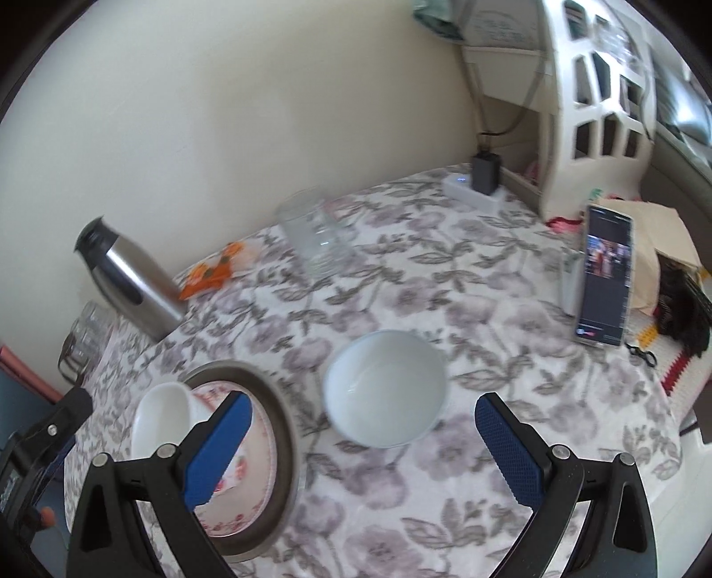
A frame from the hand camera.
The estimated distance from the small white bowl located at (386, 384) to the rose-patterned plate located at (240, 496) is 20 cm.
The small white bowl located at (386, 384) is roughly 11 cm across.
